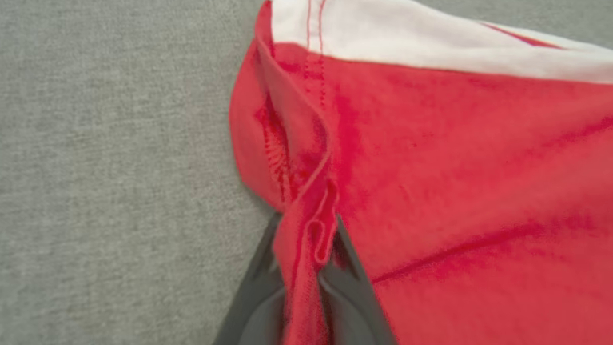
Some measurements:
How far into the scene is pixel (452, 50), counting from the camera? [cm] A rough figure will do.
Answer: 14 cm or so.
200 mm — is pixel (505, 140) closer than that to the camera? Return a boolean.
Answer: true
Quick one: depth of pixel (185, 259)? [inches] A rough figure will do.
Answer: The depth is 4 in.
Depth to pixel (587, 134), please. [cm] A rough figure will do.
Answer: The depth is 13 cm.
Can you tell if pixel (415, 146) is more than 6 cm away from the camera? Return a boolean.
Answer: true
